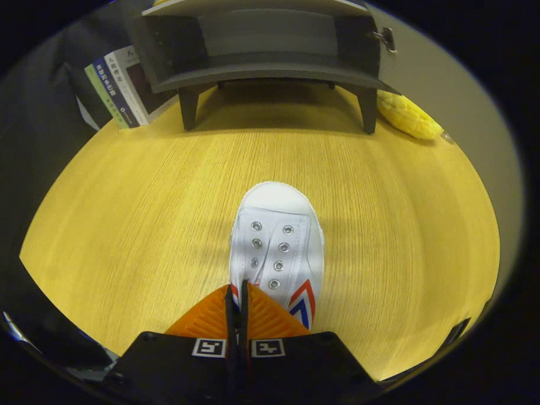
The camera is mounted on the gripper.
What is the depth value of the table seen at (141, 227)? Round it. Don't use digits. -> twenty-one centimetres
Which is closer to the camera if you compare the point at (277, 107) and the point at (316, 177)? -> the point at (316, 177)
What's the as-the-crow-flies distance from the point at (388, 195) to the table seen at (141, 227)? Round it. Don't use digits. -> thirty-two centimetres
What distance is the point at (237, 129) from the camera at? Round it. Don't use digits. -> thirty-two centimetres
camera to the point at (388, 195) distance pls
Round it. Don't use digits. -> twenty-two centimetres
